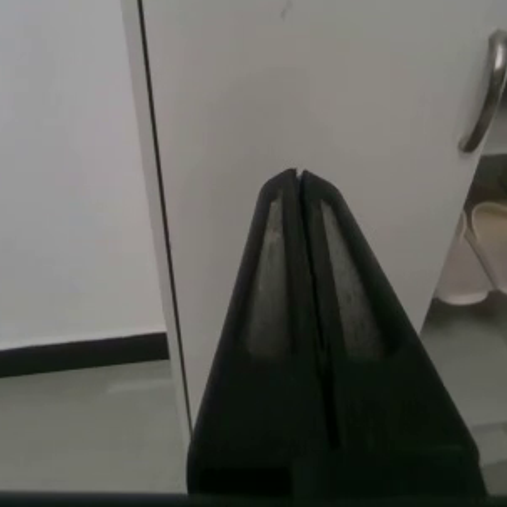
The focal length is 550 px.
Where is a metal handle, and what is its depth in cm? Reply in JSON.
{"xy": [499, 40], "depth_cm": 32.8}
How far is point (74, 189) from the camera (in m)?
0.689
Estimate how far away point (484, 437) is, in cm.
82.2
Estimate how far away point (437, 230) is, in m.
0.437
